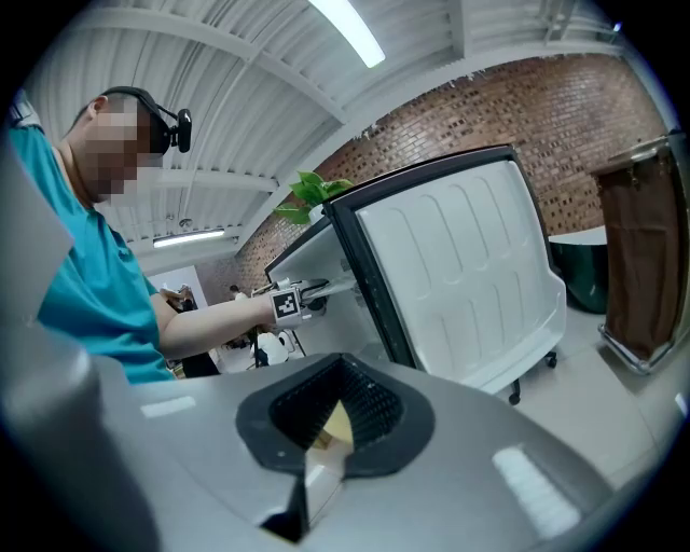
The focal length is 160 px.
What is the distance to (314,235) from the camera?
331mm

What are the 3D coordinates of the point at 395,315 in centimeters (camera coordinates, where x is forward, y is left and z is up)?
(23.1, -8.3, -6.7)

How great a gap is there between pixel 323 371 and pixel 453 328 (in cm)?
23.1

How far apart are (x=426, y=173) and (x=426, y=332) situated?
24.1cm

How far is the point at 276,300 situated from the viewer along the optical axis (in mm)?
300

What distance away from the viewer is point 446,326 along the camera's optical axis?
0.217m

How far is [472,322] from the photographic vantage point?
20.7cm

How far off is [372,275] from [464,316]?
159 millimetres

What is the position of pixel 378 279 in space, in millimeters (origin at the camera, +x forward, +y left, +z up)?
(230, -56, -14)

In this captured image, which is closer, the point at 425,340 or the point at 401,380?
the point at 401,380

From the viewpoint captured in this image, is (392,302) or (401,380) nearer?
(401,380)

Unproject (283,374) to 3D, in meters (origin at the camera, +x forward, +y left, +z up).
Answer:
(0.071, 0.028, -0.052)

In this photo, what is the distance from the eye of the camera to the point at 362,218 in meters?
0.230

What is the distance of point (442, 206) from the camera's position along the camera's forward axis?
0.205 metres

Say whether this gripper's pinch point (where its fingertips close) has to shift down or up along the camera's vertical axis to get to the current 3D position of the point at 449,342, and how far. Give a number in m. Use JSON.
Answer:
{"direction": "down", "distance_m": 0.062}

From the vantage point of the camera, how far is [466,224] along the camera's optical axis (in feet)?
0.654

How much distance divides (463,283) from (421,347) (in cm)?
11.9

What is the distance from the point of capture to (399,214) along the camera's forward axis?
219 mm

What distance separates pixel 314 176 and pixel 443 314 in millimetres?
508

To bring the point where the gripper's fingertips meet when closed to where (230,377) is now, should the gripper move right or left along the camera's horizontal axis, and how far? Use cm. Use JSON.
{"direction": "left", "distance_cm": 4.5}

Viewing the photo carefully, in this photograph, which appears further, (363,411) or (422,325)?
(422,325)

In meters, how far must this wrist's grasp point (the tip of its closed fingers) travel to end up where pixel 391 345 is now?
0.169

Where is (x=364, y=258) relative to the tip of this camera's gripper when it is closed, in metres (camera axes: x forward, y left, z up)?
(0.126, -0.043, 0.070)

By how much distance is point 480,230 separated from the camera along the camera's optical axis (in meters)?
0.195

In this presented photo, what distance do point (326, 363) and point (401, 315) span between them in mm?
175
